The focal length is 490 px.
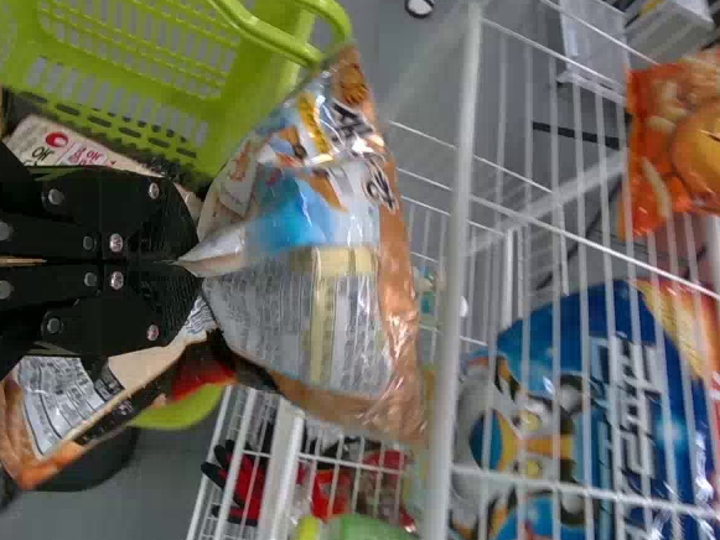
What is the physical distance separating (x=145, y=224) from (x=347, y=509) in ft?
1.684

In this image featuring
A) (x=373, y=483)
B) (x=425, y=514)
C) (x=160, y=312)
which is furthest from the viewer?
(x=373, y=483)

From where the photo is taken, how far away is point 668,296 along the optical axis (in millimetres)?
390

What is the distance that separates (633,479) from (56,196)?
397 millimetres

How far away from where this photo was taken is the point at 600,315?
0.406 metres

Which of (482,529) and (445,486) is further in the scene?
(482,529)

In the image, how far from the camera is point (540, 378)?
423 millimetres

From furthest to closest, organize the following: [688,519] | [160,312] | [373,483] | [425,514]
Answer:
[373,483]
[688,519]
[425,514]
[160,312]

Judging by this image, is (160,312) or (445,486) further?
(445,486)

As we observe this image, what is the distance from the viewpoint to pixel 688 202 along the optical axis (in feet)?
1.130

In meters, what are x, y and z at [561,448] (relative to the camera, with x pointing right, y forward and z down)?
(0.164, 0.396, 0.146)

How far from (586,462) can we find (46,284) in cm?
39.1

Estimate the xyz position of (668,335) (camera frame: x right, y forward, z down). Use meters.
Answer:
(0.242, 0.379, 0.051)

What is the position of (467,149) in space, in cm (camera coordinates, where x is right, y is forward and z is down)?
(7.0, 31.4, -7.9)

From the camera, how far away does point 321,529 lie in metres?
0.442

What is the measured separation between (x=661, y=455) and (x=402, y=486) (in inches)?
10.31

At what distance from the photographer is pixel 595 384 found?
39.1cm

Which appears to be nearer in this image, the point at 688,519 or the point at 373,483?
the point at 688,519

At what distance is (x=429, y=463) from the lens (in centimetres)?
24.9

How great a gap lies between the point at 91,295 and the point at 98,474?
706 millimetres

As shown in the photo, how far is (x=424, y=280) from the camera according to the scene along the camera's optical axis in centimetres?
79.1

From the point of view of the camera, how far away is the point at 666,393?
364 millimetres

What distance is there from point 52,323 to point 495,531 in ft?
1.279
